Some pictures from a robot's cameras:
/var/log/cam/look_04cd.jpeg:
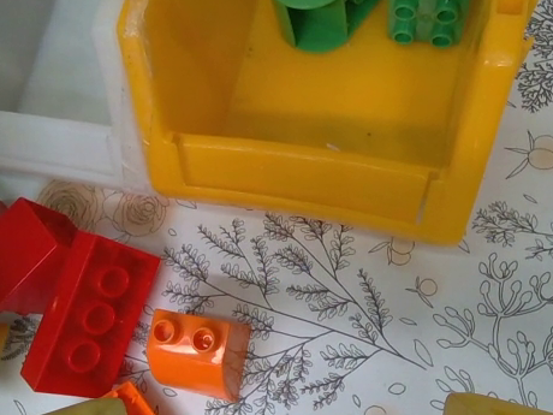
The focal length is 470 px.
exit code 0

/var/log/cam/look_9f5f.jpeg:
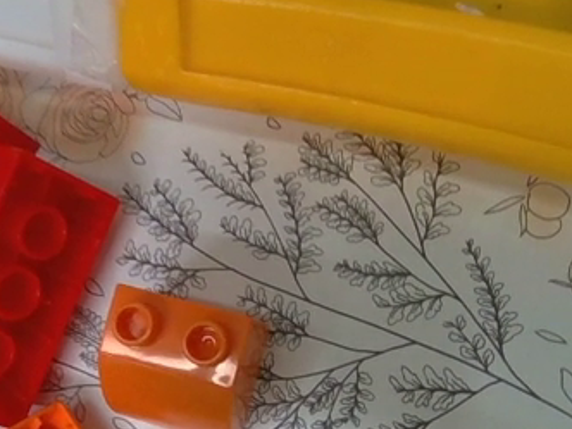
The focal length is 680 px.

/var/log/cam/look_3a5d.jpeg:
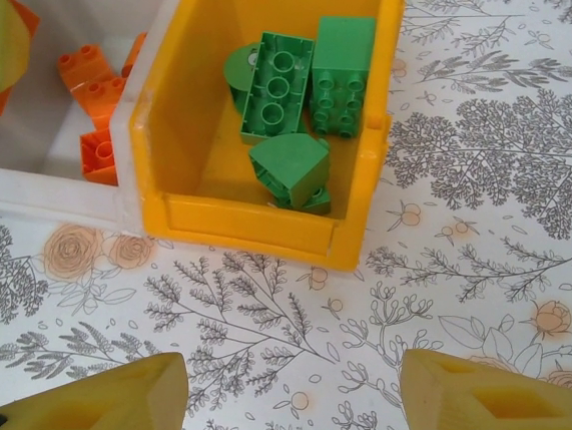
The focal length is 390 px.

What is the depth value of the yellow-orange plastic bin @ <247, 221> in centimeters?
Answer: 20.4 cm
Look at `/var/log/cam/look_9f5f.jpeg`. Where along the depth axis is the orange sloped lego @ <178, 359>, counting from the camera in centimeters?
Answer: 13.8 cm
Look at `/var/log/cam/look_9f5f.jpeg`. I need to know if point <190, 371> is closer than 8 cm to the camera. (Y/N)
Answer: N
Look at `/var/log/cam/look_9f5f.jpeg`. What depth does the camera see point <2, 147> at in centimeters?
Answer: 15.1 cm
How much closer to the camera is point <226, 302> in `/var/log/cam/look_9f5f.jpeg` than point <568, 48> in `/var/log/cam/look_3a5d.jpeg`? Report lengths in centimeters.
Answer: 10.6 cm
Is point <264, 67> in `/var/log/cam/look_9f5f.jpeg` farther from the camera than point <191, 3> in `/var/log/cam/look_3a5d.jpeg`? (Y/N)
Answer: N
